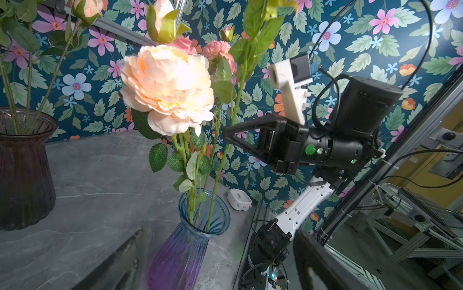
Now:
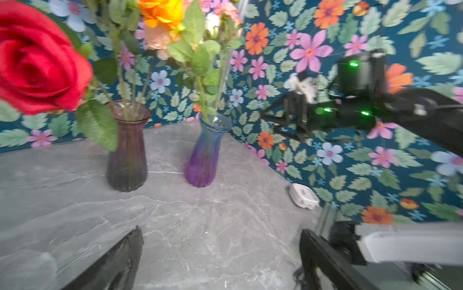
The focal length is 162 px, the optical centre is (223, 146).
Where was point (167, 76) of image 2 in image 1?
[86, 80]
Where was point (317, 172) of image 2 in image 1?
[249, 176]
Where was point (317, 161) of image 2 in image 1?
[249, 166]
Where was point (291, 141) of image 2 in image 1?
[227, 149]
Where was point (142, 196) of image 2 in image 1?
[45, 231]
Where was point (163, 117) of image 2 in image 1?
[84, 128]
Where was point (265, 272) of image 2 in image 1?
[205, 282]
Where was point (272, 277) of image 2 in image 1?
[211, 285]
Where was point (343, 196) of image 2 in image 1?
[270, 194]
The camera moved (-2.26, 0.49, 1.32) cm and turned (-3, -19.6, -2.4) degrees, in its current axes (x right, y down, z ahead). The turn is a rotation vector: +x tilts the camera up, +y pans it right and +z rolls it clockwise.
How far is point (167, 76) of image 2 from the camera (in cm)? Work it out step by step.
Match in image 1: (86, 80)
Lens distortion: small, but non-square pixels can throw off triangulation
Estimated depth ≈ 68.1 cm
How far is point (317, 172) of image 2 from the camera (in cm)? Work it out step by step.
Match in image 1: (249, 176)
Lens distortion: small
With the camera's turn undone = (249, 176) rotated by (3, 19.6, 2.4) degrees = (310, 173)
Parallax in x = 310 − 317 = -7 px, too small to triangulate
Estimated depth ≈ 73.4 cm
